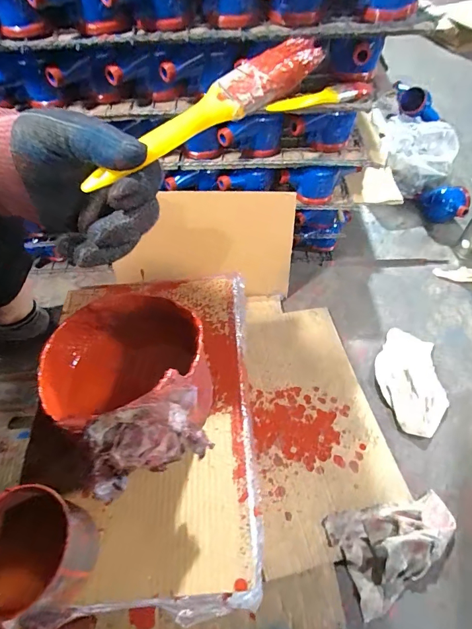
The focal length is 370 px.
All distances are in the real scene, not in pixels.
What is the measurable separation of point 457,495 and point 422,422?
0.12m

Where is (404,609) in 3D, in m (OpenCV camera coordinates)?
(0.239, 0.417, 0.521)

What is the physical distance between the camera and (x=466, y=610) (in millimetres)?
524

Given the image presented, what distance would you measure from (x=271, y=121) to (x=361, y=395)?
520mm

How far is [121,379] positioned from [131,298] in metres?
0.10

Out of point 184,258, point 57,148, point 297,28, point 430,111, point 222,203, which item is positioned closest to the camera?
point 57,148

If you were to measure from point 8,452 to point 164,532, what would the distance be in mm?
431

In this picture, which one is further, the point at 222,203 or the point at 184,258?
the point at 184,258

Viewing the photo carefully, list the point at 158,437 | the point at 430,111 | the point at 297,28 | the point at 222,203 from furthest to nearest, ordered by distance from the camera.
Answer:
the point at 430,111, the point at 222,203, the point at 297,28, the point at 158,437

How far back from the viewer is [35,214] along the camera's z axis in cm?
27.1

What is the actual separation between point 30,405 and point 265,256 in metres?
0.53

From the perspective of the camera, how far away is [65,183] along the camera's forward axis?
252 mm

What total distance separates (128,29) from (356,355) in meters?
0.67

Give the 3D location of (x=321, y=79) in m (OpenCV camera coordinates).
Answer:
(0.146, -0.400, 0.628)

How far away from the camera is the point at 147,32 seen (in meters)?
0.50

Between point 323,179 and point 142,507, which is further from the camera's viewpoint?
point 323,179

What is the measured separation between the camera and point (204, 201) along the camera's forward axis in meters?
0.69

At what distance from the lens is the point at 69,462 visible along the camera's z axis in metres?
0.41

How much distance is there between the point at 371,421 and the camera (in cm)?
67.6

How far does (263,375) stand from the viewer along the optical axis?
2.316ft

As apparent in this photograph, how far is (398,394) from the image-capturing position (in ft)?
2.27

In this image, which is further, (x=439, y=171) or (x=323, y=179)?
(x=439, y=171)

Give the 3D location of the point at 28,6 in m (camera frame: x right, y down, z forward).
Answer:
(-0.267, -0.396, 0.473)
